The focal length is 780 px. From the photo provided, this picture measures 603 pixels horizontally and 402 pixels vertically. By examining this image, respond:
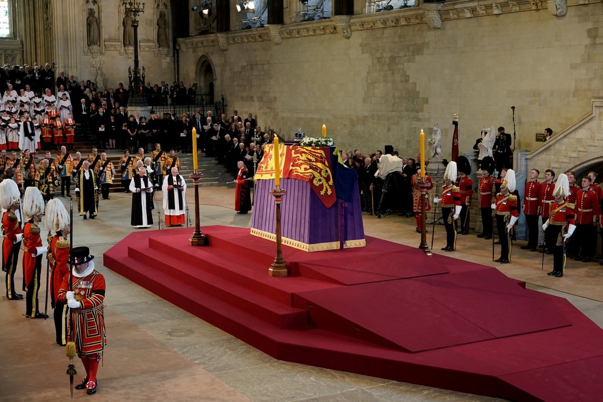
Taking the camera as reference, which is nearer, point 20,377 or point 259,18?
point 20,377

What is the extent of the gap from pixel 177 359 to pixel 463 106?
12905 millimetres

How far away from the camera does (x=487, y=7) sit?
18.7 meters

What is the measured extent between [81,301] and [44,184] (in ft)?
43.1

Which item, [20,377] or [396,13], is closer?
[20,377]

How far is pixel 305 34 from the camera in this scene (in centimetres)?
2527

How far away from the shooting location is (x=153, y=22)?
105 ft

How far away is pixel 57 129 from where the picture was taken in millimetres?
25609

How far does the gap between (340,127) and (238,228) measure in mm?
11038

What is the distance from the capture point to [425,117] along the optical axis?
20.8 m

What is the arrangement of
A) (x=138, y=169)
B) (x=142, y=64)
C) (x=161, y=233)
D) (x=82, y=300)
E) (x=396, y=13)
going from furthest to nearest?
(x=142, y=64), (x=396, y=13), (x=138, y=169), (x=161, y=233), (x=82, y=300)

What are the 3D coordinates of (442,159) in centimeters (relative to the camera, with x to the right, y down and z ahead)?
(350, -104, 1923)

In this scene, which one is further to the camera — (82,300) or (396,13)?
(396,13)

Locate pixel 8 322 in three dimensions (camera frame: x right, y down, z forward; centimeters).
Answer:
(-382, 159, 1015)

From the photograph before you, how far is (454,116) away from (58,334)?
503 inches

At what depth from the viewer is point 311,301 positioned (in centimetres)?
912

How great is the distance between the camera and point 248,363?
8.66m

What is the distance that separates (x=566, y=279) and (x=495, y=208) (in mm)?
2008

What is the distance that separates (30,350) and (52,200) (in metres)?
1.77

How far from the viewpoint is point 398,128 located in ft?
71.5

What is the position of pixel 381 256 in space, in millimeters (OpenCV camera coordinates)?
(1079, 745, 10539)

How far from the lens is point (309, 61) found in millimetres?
25234

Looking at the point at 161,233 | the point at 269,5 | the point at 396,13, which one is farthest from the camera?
the point at 269,5
